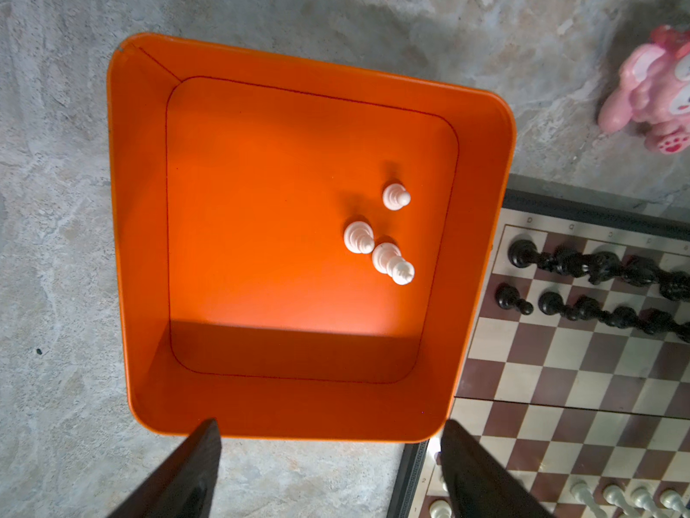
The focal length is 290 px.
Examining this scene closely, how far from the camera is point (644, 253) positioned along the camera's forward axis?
0.712ft

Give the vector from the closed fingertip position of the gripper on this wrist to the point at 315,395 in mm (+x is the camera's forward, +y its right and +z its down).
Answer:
(110, -15, 37)

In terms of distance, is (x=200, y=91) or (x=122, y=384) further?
(x=122, y=384)

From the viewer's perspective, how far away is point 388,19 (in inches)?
6.94

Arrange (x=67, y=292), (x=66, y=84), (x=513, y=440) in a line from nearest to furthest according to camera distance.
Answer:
(x=66, y=84)
(x=67, y=292)
(x=513, y=440)

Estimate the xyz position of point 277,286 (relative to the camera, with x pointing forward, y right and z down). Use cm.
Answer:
(19.9, -4.7, 1.8)

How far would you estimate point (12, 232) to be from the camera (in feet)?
0.563

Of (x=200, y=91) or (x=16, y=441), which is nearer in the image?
(x=200, y=91)

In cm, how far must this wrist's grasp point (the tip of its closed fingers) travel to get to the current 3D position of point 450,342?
11.2

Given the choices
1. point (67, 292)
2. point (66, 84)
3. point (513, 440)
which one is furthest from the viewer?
point (513, 440)

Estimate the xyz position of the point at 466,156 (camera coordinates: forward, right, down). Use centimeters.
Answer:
(18.5, 7.5, -5.9)

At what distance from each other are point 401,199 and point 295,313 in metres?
0.102

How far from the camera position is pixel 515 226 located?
0.654ft

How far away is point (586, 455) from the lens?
25.6 centimetres

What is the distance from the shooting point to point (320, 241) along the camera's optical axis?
19.6 cm

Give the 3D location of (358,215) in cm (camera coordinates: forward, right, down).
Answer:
(19.6, 0.8, -2.7)

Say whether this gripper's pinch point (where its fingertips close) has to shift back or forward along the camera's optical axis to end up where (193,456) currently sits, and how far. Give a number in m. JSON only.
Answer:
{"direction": "back", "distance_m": 0.020}

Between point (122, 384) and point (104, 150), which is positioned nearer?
point (104, 150)

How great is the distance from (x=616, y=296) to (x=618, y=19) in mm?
169

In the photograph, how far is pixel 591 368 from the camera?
23.4 centimetres

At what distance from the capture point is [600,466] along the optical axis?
26.1 centimetres

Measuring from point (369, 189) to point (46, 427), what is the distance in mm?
289

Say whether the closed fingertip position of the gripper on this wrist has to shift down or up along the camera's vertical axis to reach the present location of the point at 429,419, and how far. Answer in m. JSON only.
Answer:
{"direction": "down", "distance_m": 0.041}

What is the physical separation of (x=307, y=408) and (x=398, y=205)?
13.6 centimetres

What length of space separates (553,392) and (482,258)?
15.5 centimetres

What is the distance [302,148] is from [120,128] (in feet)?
0.305

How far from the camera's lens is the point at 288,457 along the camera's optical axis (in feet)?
0.778
